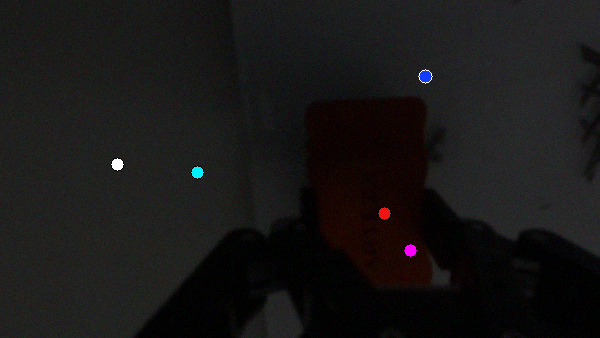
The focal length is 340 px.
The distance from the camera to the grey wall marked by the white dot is 7.7 inches.
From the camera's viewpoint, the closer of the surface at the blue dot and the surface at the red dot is the surface at the red dot.
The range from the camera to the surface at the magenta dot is 6.1 inches.
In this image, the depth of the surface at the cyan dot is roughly 7.9 inches.
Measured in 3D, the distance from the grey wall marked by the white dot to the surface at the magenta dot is 6.4 inches.
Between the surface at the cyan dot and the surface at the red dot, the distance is 4.3 inches.
